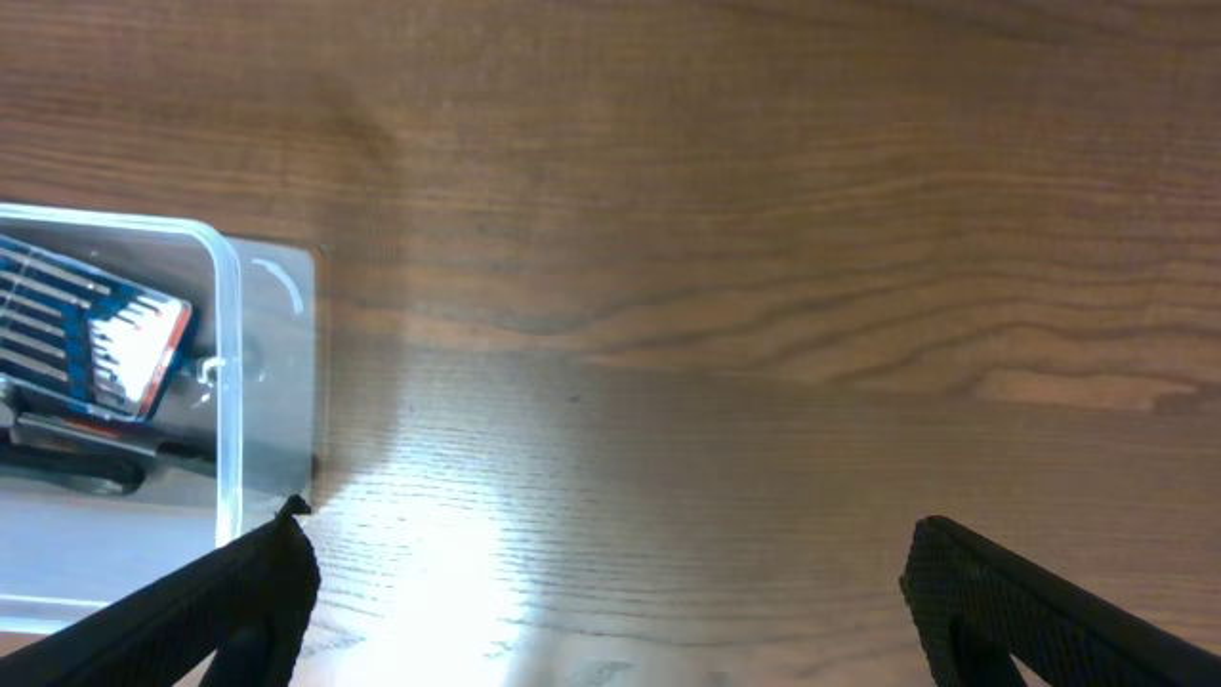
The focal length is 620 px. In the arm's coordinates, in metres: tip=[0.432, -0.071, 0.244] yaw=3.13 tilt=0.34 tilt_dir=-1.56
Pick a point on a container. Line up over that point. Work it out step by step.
Container: at (90, 546)
Where the gripper would land: (610, 363)
Error right in the picture ≈ -0.316 m
Error up in the picture ≈ -0.115 m
Picture right, in the arm's axes = (cos(yaw), sin(yaw)) = (cos(3.13), sin(3.13)) = (-1.000, 0.012)
Picture up, in the arm's axes = (-sin(yaw), cos(yaw)) = (-0.012, -1.000)
Move = error right · picture right + error up · picture up = -0.316 · (-1.000, 0.012) + (-0.115) · (-0.012, -1.000) = (0.317, 0.111) m
Goal = tip + move = (0.432, -0.071) + (0.317, 0.111) = (0.749, 0.040) m
Length of the move = √(0.317² + 0.111²) = 0.336 m
Already lined up (within 0.02 m)? 0.336 ≥ 0.02, so no
